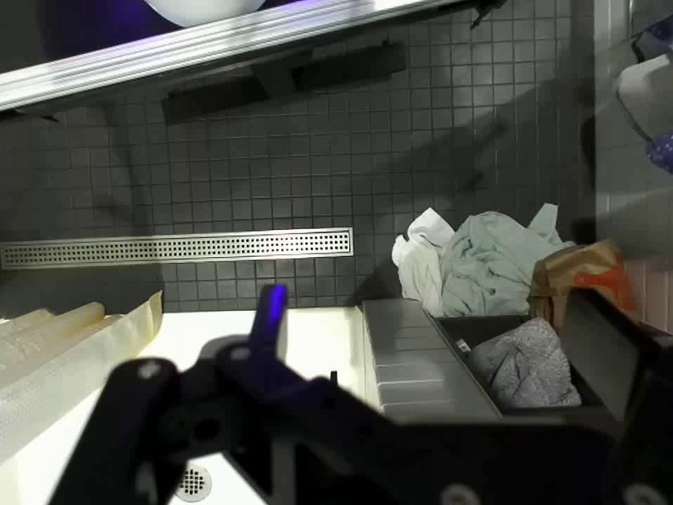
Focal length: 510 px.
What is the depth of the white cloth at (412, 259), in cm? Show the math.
Actual size ≈ 12.1 cm
Edges: (392, 257), (439, 263)
Apparent size = sqrt((439 - 392)^2 + (263 - 257)^2) = 47 px
Depth = focal length * actual size / apparent size = 510 * 12.1 / 47 = 131.3 cm
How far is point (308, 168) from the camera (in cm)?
133.6
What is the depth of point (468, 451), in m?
0.088
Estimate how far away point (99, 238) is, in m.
1.378
